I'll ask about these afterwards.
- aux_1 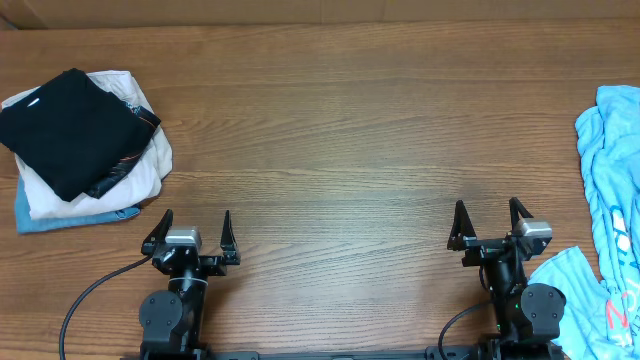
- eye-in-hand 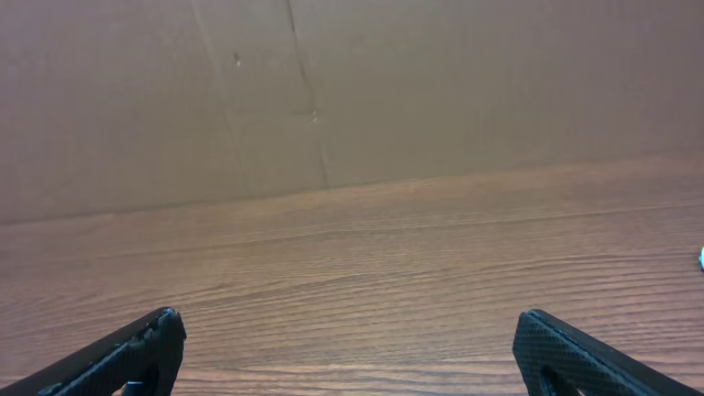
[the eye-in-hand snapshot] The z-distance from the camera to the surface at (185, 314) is 0.399 meters.
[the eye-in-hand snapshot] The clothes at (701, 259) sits 0.344 meters from the camera.
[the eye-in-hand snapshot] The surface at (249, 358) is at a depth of 0.328 meters.
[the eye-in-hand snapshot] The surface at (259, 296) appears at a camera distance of 0.406 meters.
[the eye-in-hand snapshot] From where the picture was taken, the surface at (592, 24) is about 0.504 meters away.
